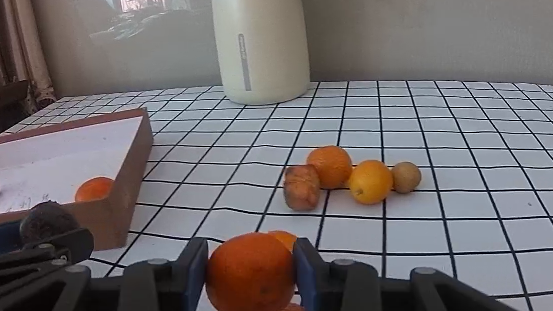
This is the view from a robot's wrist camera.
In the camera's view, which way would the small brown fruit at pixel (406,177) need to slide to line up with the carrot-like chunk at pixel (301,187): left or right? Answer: Left
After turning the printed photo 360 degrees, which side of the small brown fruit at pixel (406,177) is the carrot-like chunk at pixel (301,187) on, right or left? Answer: Left
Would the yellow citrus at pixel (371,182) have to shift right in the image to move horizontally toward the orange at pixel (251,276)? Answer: No
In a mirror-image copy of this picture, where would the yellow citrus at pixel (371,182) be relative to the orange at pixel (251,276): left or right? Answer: Left
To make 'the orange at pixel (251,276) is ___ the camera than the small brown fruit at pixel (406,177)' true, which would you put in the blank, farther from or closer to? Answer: Closer to
